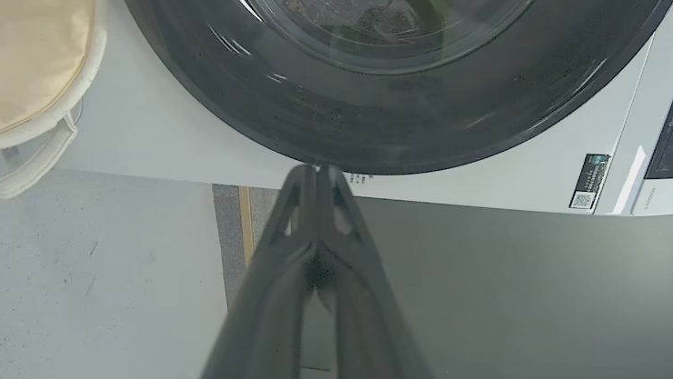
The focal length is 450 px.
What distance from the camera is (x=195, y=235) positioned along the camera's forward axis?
133.1 cm

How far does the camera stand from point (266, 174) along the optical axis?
1.726ft

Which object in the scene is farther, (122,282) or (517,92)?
(122,282)

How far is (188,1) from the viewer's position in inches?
15.53

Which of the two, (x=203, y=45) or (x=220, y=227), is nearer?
(x=203, y=45)

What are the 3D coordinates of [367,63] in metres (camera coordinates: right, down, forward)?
(0.033, -0.130, 0.450)

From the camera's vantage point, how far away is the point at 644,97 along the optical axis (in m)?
0.425

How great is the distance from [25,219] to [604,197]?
0.764m

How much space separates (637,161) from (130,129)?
1.830 feet

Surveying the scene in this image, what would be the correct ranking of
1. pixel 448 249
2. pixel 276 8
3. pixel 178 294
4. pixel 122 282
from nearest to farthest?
pixel 276 8 → pixel 122 282 → pixel 178 294 → pixel 448 249

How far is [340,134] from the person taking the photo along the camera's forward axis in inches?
17.59

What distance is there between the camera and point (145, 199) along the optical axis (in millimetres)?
1014

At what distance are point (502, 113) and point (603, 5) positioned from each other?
0.407ft

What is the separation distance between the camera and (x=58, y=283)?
2.461 feet

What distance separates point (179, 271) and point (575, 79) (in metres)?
1.116

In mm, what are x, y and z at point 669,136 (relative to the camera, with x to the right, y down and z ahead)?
(336, -52, 444)

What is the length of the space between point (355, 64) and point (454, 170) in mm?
163

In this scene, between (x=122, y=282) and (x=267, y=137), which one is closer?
(x=267, y=137)

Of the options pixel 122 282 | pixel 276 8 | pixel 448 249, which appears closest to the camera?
pixel 276 8

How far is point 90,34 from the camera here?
1.300 feet

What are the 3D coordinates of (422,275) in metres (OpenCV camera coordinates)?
(0.339, 0.337, 1.829)

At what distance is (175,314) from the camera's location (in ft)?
4.128

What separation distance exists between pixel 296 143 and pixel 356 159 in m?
0.063
